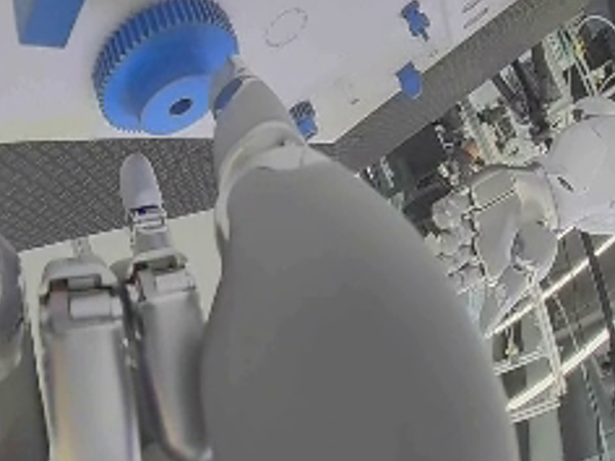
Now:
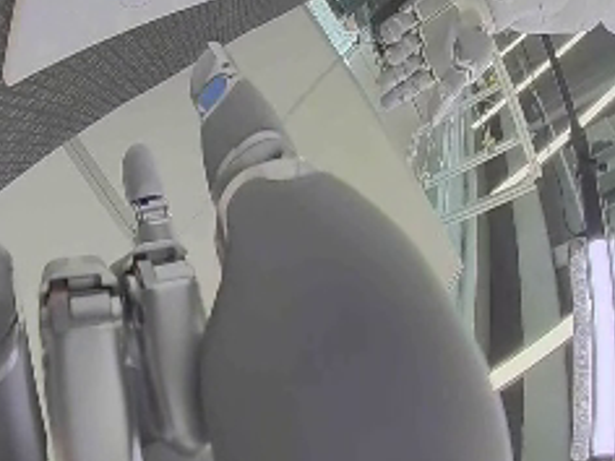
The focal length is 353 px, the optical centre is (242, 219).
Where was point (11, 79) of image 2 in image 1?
out of view
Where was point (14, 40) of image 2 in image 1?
out of view
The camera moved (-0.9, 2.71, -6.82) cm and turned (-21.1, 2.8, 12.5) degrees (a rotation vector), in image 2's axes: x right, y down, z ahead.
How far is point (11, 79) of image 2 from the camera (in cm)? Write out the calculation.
Match in image 1: out of view, so can't triangulate
Depth: about 15.7 cm
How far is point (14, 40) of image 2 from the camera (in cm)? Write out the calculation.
Match in image 1: out of view, so can't triangulate
Depth: about 13.5 cm
